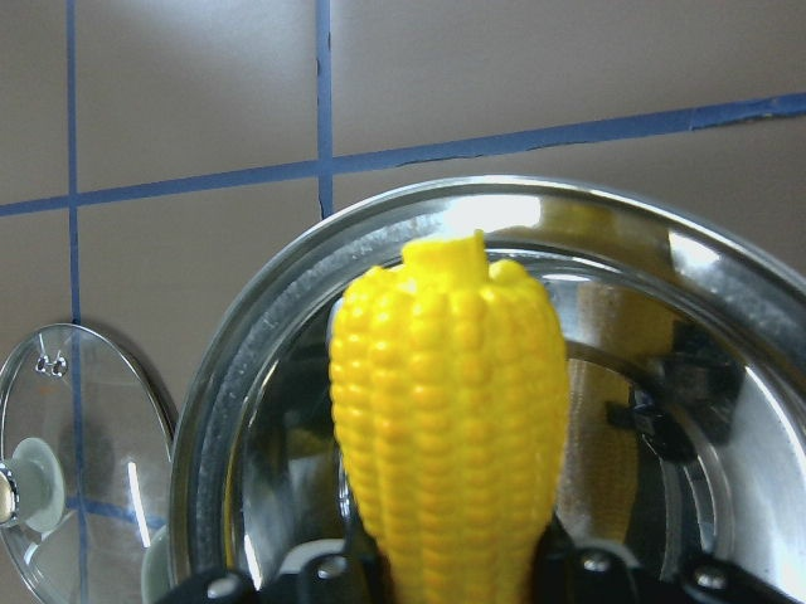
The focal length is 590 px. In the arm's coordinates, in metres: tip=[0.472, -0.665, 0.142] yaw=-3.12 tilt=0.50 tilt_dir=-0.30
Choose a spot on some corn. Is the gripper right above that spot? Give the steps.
Corn: pixel (446, 415)
Going straight down, the gripper lands at: (449, 514)
Offset right in the picture ~ 0.017 m
Offset up in the picture ~ 0.033 m
Picture right, in the arm's axes = (cos(yaw), sin(yaw)) = (cos(-3.12), sin(-3.12)) = (-1.000, -0.022)
Picture up, in the arm's axes = (-sin(yaw), cos(yaw)) = (0.022, -1.000)
Move = offset right * picture right + offset up * picture up = 0.017 * (-1.000, -0.022) + 0.033 * (0.022, -1.000) = (-0.016, -0.033) m
Target = tip + move = (0.472, -0.665) + (-0.016, -0.033) = (0.456, -0.698) m
Length of the move = sqrt((-0.016)**2 + (-0.033)**2) = 0.037 m
Lined up (within 0.02 m)? 0.037 >= 0.02, so no
